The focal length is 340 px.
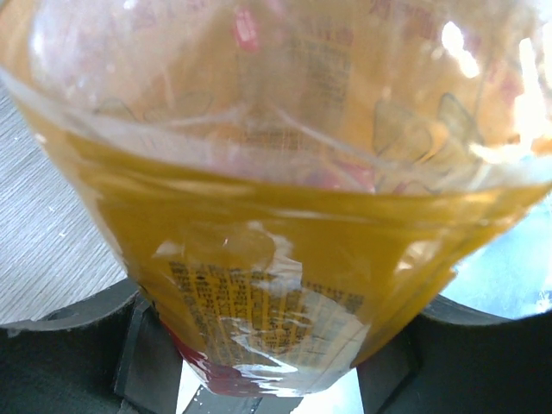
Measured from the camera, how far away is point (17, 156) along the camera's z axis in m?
0.27

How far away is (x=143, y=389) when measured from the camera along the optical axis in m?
0.09

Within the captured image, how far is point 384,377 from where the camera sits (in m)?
0.09

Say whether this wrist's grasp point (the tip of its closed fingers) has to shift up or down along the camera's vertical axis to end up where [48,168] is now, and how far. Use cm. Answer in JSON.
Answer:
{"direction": "up", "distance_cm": 5.1}

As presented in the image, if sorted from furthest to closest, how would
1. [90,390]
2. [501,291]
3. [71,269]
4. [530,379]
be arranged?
[501,291], [71,269], [90,390], [530,379]

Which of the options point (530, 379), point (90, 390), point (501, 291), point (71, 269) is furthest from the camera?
point (501, 291)

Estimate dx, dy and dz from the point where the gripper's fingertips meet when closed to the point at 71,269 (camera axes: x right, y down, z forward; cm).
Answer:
(-16.3, 3.1, 12.2)

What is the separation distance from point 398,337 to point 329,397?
33.4 cm

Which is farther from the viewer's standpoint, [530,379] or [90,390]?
[90,390]

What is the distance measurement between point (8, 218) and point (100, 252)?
0.229ft

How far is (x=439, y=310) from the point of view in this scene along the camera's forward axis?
2.95 inches

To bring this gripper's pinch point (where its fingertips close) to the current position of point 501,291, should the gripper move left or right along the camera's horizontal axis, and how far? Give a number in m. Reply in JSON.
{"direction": "right", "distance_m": 0.371}

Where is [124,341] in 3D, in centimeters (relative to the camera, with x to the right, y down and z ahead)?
(-3.5, 3.0, 7.7)

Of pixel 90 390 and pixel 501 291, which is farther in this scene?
pixel 501 291

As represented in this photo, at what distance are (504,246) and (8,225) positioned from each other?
0.67 meters

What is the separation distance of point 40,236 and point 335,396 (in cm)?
32.8

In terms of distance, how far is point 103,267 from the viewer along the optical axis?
28.2cm

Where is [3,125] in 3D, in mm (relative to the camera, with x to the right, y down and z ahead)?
(-216, -66, 265)

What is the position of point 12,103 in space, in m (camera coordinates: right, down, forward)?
(-0.214, -0.086, 0.271)

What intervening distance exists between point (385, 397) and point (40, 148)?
12.06 inches

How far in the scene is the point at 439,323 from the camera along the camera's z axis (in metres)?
0.06

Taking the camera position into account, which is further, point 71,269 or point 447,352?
point 71,269

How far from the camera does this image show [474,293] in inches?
20.02

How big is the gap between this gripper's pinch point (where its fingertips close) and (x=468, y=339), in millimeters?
104

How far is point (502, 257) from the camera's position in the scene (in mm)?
563

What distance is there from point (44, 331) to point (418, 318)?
2.76 inches

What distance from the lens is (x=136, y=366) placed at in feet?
0.27
